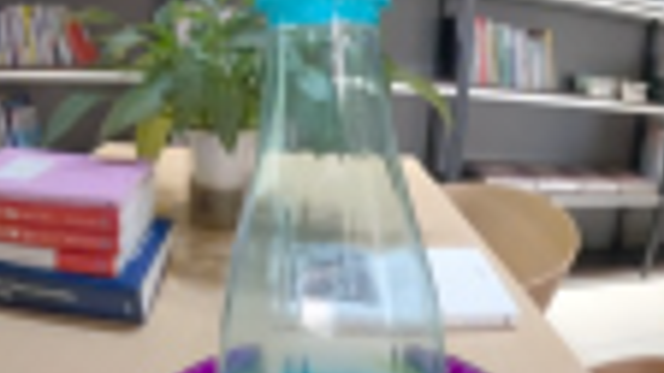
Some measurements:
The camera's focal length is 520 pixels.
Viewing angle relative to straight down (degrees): 72 deg
